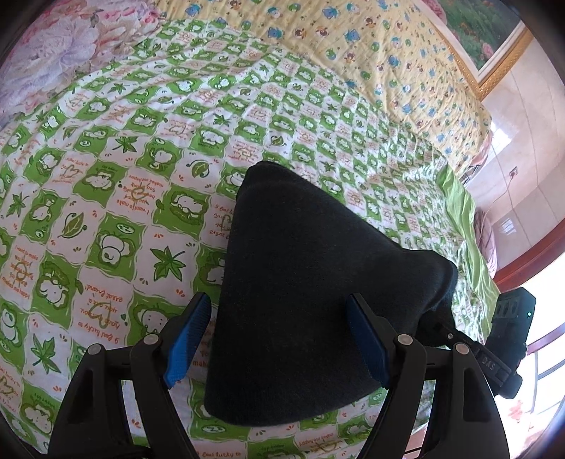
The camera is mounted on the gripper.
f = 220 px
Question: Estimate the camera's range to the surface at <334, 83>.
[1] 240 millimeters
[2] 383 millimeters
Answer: [2]

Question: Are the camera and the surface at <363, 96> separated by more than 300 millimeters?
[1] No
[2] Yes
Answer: [2]

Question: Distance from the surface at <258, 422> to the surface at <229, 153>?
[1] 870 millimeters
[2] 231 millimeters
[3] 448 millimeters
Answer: [2]

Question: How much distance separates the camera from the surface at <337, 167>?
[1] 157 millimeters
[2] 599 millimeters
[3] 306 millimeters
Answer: [3]

